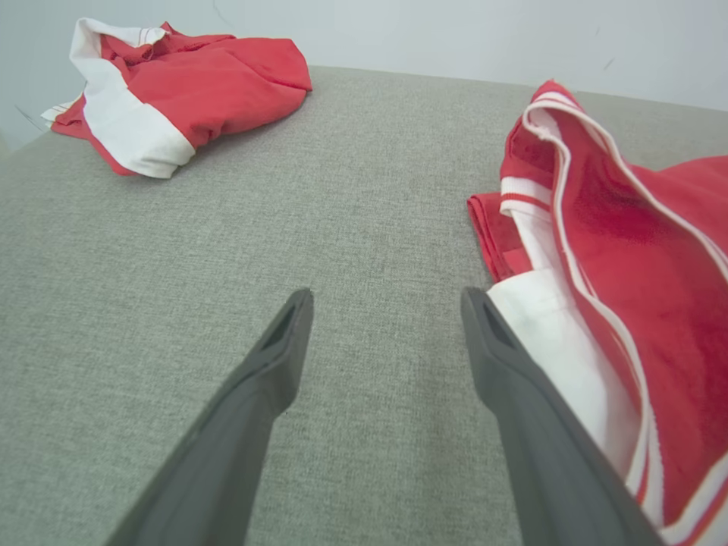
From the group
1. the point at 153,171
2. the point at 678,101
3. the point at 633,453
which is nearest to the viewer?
the point at 633,453

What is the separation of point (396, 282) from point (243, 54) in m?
0.250

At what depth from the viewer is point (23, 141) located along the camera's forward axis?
772mm

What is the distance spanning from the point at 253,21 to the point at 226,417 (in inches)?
25.94

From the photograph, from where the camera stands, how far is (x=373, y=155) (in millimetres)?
247

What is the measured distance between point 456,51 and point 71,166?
510 millimetres

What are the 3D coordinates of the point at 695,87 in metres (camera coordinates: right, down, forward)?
(0.492, -0.277, 0.511)

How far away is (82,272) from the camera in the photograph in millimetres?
187

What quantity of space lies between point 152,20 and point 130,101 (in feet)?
1.538

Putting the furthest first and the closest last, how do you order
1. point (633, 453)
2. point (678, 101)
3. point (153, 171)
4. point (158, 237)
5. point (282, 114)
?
point (678, 101) → point (282, 114) → point (153, 171) → point (158, 237) → point (633, 453)

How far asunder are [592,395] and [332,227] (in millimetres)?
142

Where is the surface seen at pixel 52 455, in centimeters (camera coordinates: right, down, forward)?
(-11.6, 6.8, 13.6)

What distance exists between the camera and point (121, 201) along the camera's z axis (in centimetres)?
22.3

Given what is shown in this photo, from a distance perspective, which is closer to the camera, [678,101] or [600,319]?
[600,319]

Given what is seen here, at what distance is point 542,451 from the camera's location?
6.1 centimetres

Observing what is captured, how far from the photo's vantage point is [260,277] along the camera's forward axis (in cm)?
18.1

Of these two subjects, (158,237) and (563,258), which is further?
(158,237)

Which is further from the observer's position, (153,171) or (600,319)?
(153,171)

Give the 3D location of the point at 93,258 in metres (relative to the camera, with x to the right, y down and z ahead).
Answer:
(-0.138, -0.007, 0.193)

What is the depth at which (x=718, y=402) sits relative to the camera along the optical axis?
0.117 metres

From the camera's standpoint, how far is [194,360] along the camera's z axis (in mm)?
156

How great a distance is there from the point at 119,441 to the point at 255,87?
0.749 ft

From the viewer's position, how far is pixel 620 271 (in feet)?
0.478
